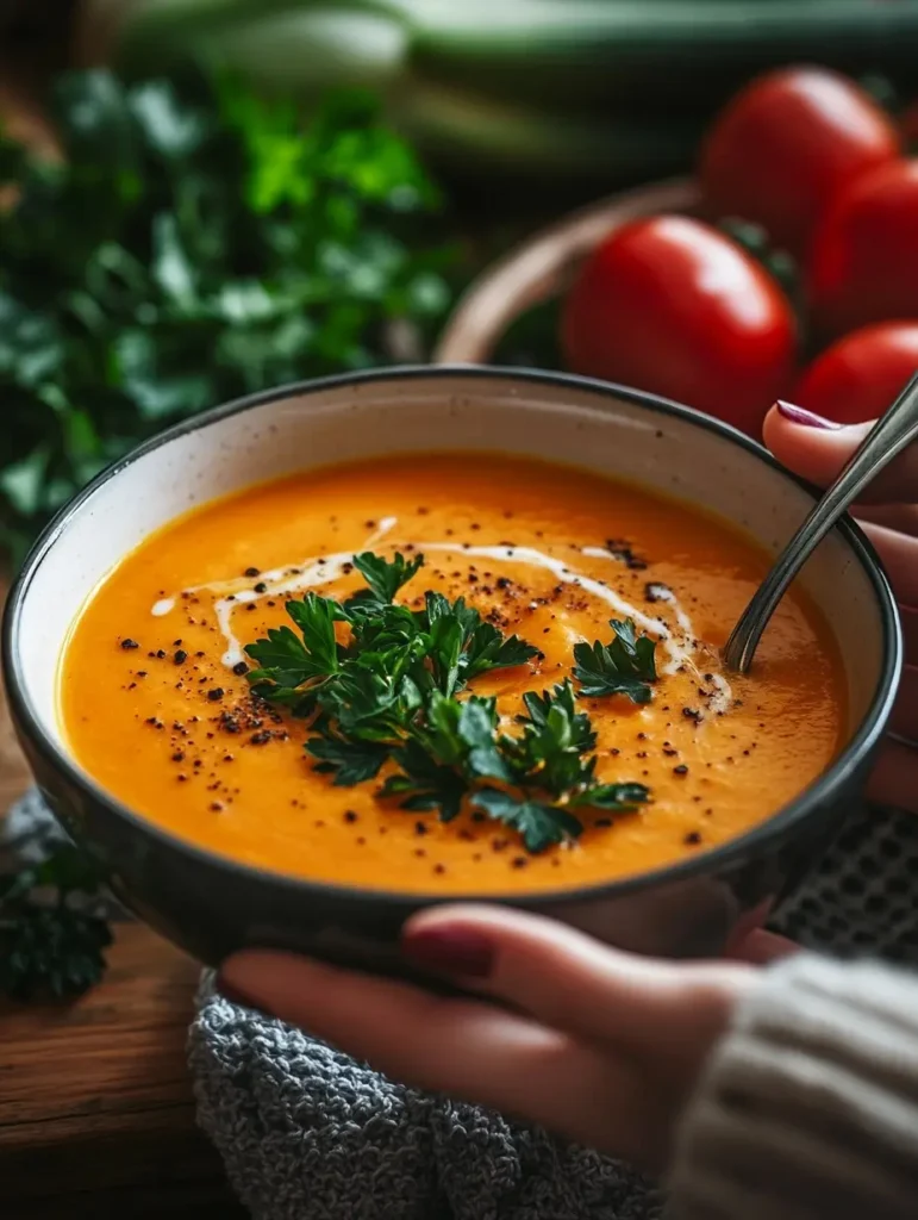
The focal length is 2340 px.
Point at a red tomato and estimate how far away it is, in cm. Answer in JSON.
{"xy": [682, 318], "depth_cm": 67.2}
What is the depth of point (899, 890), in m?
0.559
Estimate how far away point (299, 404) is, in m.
0.557
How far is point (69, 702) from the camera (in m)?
0.505
